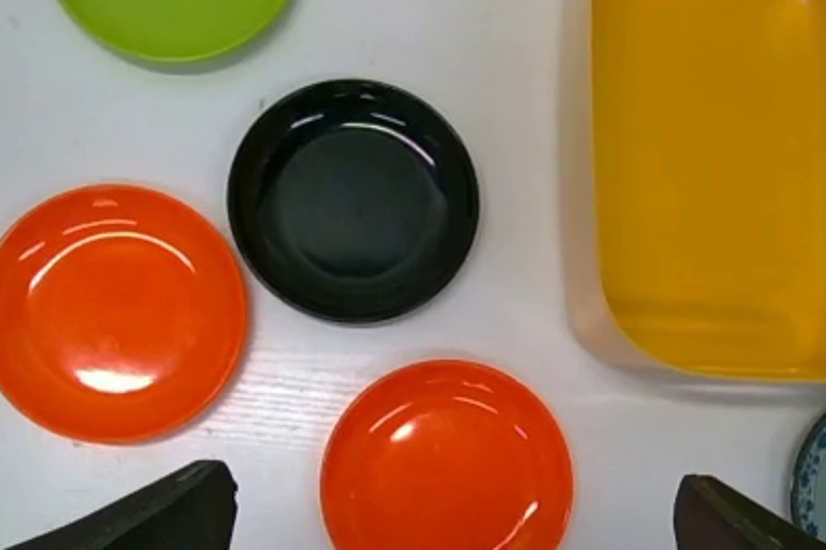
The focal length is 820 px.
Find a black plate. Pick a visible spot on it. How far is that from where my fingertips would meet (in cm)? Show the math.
Where the fingertips would meet: pixel (449, 484), depth ≈ 14.9 cm
Black plate: pixel (350, 185), depth ≈ 50.6 cm
Ahead = object depth − fingertip depth = 50.6 − 14.9 = 35.7 cm
Right of the fingertips ≈ -7.6 cm
Down from the fingertips ≈ -14.4 cm
Distance = √(ahead² + right² + down²) = √(35.7² + (-7.6)² + (-14.4)²) = 39.2 cm
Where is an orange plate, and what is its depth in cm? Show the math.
Position in the image: (113, 291)
Opposite edges: (110, 187), (110, 442)
Size in the image = 442 − 187 = 255 px
Physical size ≈ 15.0 cm
Distance = focal length × physical size / size in the image = 820 × 15.0 / 255 = 48.2 cm
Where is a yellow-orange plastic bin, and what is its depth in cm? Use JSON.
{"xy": [778, 86], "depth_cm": 55.2}
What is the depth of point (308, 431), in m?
0.50
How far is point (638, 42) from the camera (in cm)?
54.2
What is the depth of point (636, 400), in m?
0.53
